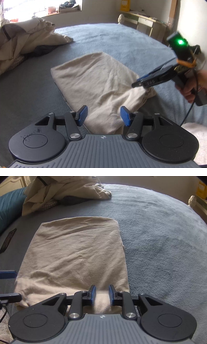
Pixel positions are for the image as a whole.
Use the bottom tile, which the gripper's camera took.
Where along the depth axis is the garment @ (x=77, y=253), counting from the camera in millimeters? 185 millimetres
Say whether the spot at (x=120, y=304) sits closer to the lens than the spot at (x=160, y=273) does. Yep
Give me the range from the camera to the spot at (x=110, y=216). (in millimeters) 297 millimetres
